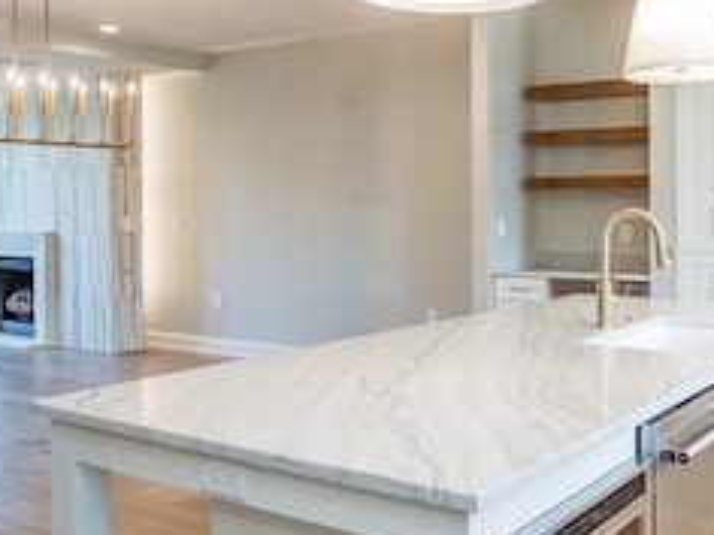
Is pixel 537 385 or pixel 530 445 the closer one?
pixel 530 445

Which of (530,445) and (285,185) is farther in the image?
(285,185)

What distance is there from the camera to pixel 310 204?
7475 millimetres

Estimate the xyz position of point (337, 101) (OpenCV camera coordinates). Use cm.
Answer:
(-14, -134, 725)

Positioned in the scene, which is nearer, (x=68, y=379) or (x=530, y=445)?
(x=530, y=445)

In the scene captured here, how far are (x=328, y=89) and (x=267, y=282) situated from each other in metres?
1.72

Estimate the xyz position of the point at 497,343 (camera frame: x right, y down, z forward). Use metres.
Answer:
(0.42, 0.22, 2.67)

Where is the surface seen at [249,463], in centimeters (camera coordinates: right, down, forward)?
(-18, 34, 162)

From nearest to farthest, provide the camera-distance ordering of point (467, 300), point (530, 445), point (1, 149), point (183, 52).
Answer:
point (530, 445) < point (467, 300) < point (183, 52) < point (1, 149)

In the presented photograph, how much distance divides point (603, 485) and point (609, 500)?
38mm

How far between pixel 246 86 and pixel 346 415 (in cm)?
639

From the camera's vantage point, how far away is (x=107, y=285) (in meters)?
8.48

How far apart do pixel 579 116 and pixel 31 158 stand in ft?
18.8

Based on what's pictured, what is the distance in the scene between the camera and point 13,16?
6.23 m

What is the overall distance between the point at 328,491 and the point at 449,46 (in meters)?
5.49

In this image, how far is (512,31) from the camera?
5.61 m

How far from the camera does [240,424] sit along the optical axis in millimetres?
1750

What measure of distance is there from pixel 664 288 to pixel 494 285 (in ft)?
3.31

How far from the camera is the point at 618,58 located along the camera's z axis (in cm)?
564

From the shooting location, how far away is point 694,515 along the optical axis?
2111mm

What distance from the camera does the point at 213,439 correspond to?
1.66 meters

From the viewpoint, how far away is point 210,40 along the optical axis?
758 cm

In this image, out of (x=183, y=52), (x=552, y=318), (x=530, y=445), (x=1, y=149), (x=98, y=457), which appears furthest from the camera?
(x=1, y=149)
